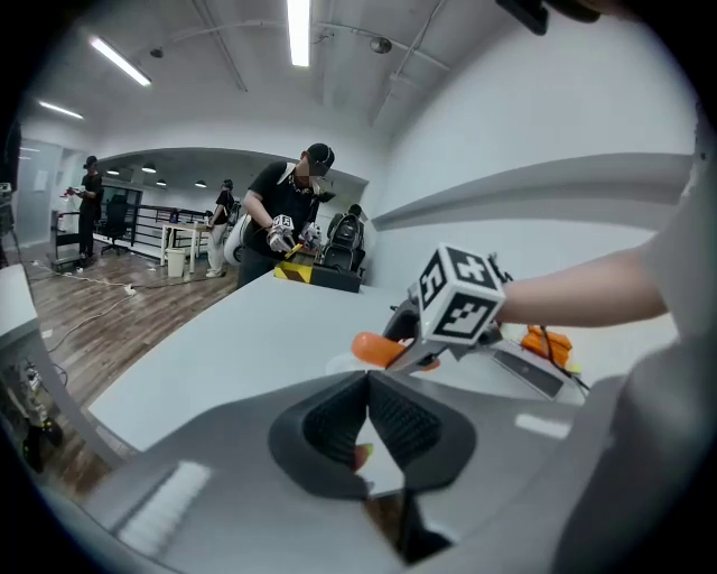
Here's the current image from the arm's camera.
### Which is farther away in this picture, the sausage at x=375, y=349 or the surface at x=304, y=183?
The surface at x=304, y=183 sits farther back.

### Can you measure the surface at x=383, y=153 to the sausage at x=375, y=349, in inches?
It's about 121.8 inches.

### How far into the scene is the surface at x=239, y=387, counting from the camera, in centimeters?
Roughly 17.6 centimeters from the viewpoint.

